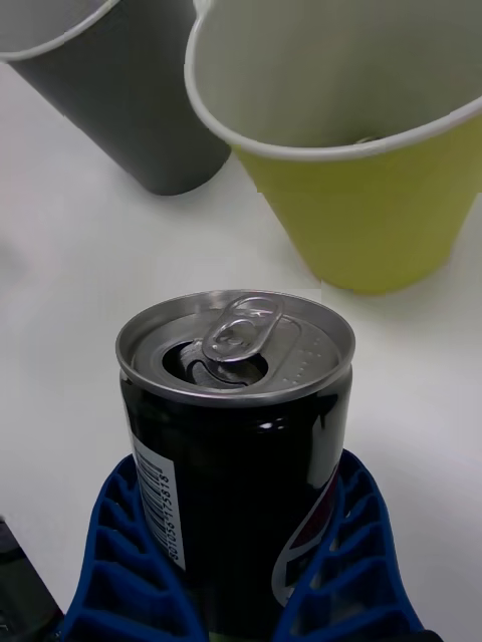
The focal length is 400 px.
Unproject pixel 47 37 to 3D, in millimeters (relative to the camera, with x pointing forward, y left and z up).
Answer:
(424, 206, 312)

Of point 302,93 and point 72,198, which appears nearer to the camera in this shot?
point 302,93

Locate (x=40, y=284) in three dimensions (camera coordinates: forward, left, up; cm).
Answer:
(55.1, 27.5, 5.6)

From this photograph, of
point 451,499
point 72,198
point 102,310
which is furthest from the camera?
point 72,198

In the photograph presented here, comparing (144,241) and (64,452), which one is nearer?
(64,452)

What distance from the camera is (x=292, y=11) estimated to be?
0.29m

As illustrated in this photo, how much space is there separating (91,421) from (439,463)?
1.157 ft

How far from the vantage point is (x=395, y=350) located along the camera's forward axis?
355 mm

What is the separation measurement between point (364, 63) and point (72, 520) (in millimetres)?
516

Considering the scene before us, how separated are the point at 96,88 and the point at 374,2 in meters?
0.24

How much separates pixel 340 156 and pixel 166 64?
10.79 inches

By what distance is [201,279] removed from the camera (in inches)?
17.98

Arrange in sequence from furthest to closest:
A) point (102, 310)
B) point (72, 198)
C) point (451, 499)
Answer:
point (72, 198) → point (102, 310) → point (451, 499)

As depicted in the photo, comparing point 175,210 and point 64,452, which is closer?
point 64,452

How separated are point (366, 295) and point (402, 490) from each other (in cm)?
17.4

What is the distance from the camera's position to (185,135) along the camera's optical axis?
43.6cm

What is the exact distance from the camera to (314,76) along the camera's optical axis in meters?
0.34

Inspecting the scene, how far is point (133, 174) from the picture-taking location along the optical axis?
0.49 meters

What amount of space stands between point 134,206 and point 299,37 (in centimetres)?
30.2

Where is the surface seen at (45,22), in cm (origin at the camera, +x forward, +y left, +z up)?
(42.1, 20.6, 32.6)

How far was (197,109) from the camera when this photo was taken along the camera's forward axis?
0.24 metres

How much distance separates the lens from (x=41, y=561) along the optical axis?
0.41 meters

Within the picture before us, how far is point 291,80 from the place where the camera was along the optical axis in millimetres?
330
